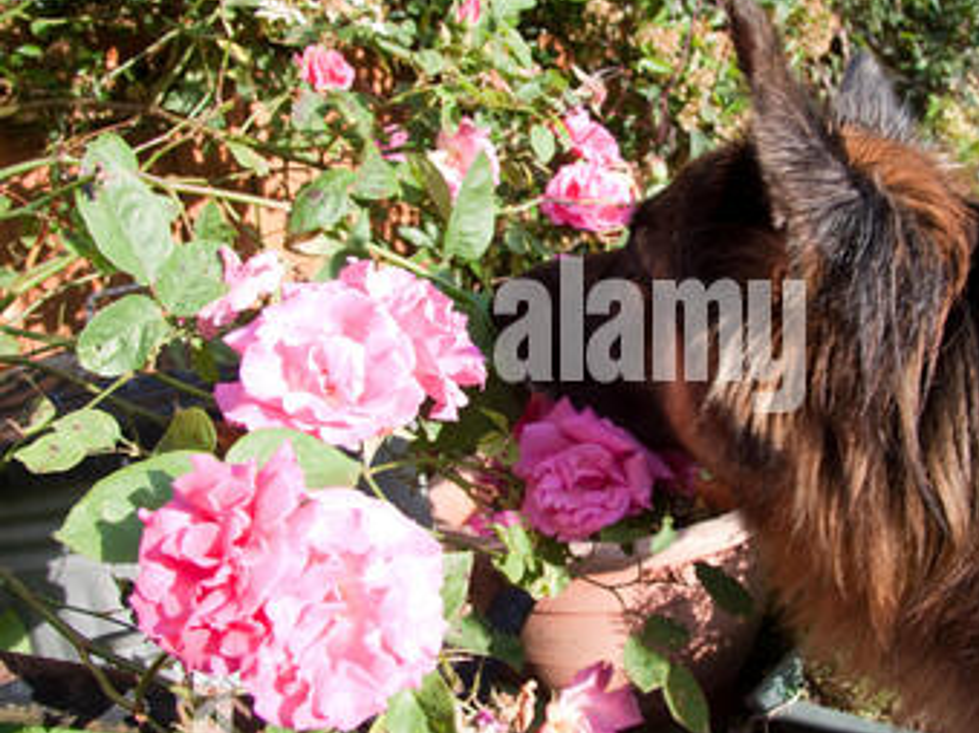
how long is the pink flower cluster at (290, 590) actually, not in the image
~144 mm.

